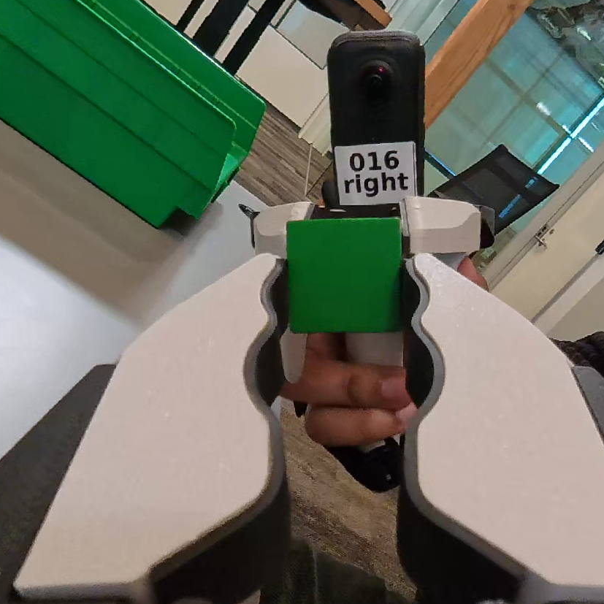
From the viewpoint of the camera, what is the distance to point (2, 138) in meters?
0.411

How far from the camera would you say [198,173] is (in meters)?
0.430

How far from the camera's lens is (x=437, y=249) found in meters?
0.155

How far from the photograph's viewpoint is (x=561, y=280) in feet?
11.077

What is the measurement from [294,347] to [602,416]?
0.129 meters

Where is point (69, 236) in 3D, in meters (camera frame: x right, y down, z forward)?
(-0.136, -0.038, 0.364)

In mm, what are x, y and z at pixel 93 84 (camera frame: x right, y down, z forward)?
(-138, -146, 411)

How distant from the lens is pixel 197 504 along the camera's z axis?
7.3 cm

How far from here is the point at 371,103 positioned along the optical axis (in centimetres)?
27.3

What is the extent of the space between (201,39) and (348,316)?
176.4cm

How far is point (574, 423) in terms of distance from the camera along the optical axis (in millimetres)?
79

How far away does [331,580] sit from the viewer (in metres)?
0.371

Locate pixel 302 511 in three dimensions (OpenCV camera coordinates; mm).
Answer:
(10, 544, 1520)

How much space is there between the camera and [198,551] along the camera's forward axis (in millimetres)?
67
